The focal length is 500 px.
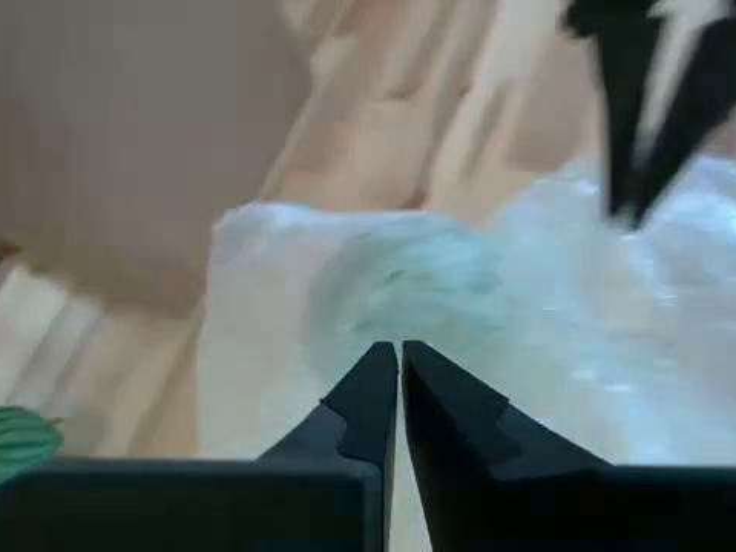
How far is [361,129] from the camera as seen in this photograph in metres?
0.426

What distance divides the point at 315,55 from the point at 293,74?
0.071m

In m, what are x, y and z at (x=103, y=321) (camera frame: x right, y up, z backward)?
(-0.232, -0.040, -0.421)

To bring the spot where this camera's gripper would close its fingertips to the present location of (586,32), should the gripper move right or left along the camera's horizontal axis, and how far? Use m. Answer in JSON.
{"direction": "right", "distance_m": 0.067}

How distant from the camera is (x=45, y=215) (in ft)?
0.904

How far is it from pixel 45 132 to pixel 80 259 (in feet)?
0.268

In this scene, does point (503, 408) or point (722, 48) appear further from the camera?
point (722, 48)

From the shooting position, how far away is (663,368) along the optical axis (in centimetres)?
27.7

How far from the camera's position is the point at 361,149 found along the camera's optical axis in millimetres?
415

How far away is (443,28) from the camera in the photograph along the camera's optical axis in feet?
1.485

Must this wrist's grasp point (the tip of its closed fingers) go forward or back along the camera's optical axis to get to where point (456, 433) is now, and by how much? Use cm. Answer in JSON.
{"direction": "back", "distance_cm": 4.1}

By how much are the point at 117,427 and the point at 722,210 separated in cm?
43.1

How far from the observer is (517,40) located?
416mm

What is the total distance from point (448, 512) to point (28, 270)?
0.563 metres

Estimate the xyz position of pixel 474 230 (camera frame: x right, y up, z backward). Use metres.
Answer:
(0.072, 0.031, -0.343)

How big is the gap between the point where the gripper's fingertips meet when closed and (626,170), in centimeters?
13.1

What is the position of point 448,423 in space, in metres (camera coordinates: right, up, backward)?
(0.011, -0.021, -0.071)

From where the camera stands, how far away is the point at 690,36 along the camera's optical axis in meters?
0.362

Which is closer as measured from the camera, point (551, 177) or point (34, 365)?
point (551, 177)

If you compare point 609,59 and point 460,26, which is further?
point 460,26

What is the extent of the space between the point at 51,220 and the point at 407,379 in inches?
10.74

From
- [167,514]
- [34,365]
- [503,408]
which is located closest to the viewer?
[167,514]

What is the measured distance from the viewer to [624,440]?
0.877 feet

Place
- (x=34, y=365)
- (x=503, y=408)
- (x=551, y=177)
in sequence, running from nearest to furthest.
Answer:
1. (x=503, y=408)
2. (x=551, y=177)
3. (x=34, y=365)

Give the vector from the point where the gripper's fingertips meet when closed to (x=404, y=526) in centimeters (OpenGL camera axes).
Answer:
(1.6, -11.8, -16.3)

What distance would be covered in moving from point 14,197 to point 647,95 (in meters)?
0.300

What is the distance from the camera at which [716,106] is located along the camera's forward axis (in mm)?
163
